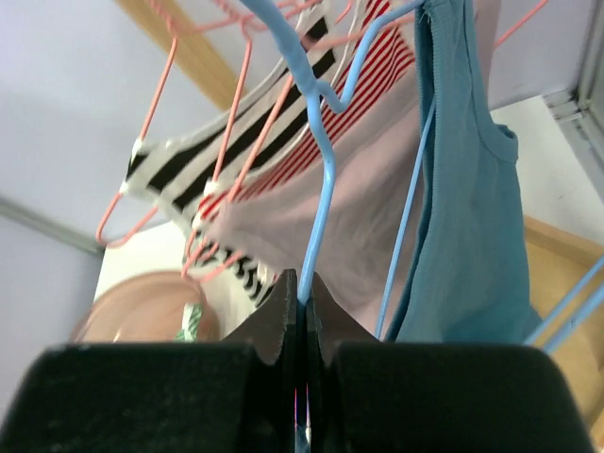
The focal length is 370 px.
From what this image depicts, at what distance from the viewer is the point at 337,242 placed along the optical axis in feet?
1.244

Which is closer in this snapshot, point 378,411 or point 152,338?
point 378,411

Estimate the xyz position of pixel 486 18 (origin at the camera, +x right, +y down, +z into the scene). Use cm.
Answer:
(13.8, -16.1, 27.8)

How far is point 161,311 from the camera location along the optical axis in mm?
796

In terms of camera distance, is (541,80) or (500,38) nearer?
(500,38)

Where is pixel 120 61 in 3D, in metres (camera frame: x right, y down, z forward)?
(-0.285, -0.259, 0.561)

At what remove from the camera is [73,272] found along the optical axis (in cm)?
97.3

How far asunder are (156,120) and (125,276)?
46.4 centimetres

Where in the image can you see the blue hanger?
[322,142]

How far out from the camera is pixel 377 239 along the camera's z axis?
0.413 m

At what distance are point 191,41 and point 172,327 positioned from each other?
1.892 feet

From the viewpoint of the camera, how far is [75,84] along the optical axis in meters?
0.589

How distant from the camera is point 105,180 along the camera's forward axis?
0.797m

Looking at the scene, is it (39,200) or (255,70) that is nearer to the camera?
(255,70)

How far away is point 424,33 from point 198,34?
0.354m

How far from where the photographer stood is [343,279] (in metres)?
0.448

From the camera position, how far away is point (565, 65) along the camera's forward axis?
63.5cm

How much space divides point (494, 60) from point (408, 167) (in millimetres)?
431
